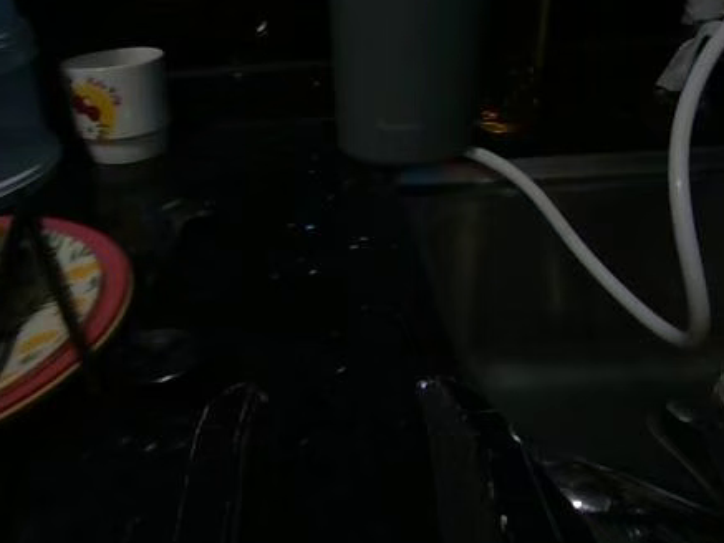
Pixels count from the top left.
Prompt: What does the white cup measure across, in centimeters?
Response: About 7.8cm

